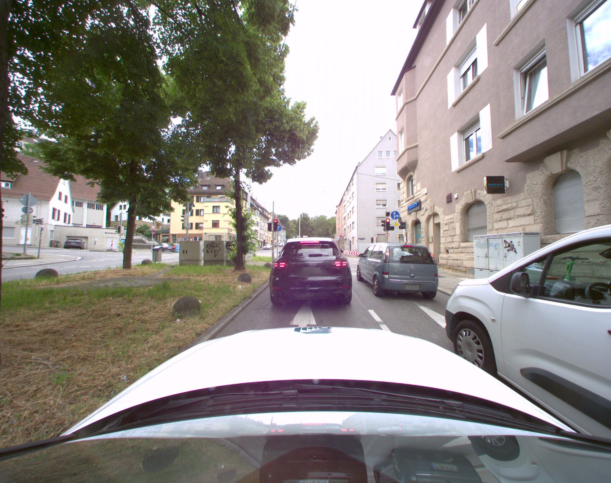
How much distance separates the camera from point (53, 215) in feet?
106

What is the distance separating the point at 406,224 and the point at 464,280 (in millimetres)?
14670

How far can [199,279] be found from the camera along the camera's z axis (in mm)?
7745

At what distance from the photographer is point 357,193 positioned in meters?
37.2

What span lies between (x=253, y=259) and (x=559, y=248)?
1777 cm

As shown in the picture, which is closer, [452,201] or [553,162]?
[553,162]

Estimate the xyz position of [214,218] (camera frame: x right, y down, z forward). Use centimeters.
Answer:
(-1970, -437, 4717)

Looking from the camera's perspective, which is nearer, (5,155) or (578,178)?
(5,155)

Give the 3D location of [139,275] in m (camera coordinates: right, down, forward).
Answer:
(-6.68, 1.35, 8.98)

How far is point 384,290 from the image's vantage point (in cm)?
692

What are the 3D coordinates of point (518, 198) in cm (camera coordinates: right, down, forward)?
(695, -135, 761)

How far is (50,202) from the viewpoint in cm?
3133

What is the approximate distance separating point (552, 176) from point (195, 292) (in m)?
10.5

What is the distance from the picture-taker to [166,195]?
963 centimetres

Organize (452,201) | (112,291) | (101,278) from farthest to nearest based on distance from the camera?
1. (452,201)
2. (101,278)
3. (112,291)

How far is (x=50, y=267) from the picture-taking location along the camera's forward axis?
12487 mm

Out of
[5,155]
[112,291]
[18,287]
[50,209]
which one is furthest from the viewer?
[50,209]

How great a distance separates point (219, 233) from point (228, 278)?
41699mm

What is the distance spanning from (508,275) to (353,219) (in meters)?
40.4

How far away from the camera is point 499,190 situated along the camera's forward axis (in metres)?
8.03

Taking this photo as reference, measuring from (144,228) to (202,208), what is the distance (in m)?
22.5

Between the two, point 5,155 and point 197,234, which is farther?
point 197,234

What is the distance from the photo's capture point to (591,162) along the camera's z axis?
5.56m
